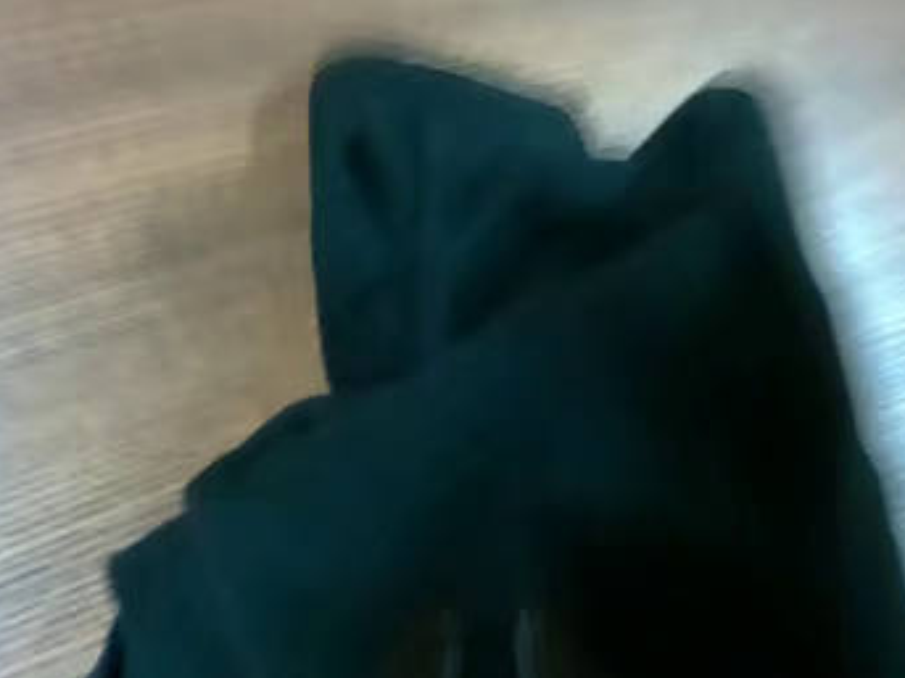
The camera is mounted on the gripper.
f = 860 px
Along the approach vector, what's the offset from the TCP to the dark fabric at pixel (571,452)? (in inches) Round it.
4
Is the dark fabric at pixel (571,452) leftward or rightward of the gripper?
right
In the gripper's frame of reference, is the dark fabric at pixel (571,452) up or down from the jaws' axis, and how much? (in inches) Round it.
2 down
